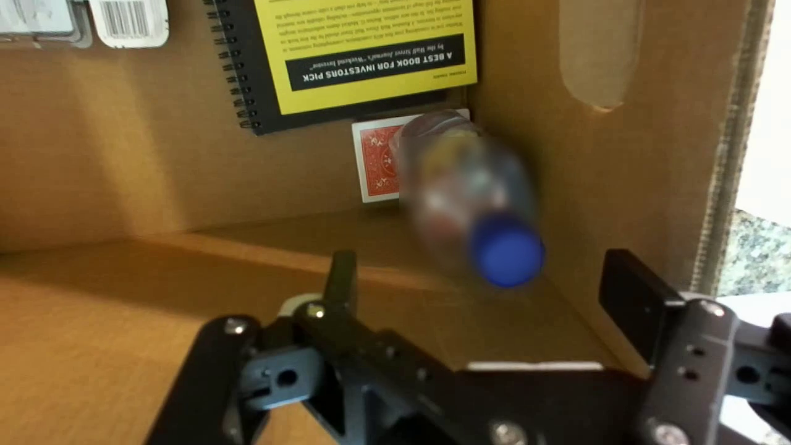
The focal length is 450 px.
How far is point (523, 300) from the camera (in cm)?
23.4
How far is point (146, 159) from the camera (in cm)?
34.4
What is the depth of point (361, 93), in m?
0.311
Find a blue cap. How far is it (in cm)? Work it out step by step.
Location: (508, 252)
Endpoints: (474, 230), (536, 274)
Size in pixels = sqrt((536 - 474)^2 + (274 - 230)^2) = 76 px
Actual size: about 3.2 cm
Distance from the camera = focal length * actual size / size in pixels = 450 * 3.2 / 76 = 18.9 cm
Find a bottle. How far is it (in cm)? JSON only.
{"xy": [466, 191], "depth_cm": 22.7}
